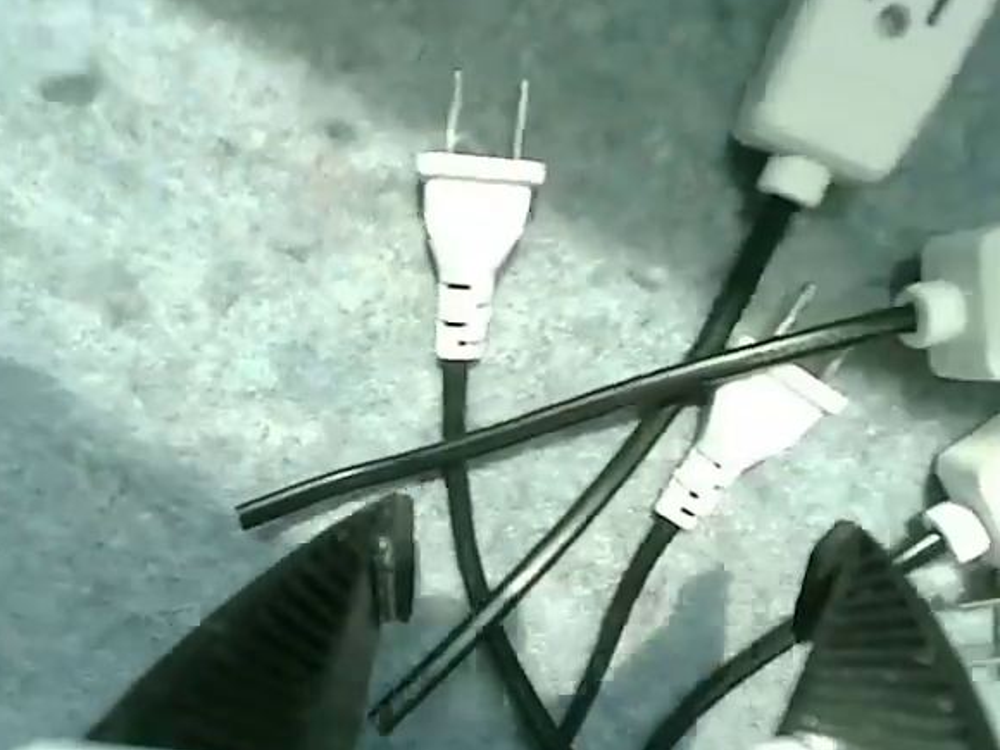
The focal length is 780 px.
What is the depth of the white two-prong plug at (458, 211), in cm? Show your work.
Real size ≈ 2.0 cm
Edges: (423, 199), (521, 233)
Apparent size = √((521 - 423)² + (233 - 199)²) = 104 px
Distance = focal length × real size / apparent size = 780 × 2.0 / 104 = 15.0 cm
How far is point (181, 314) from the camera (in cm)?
15.5
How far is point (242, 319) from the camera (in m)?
0.16
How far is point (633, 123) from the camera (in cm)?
15.3
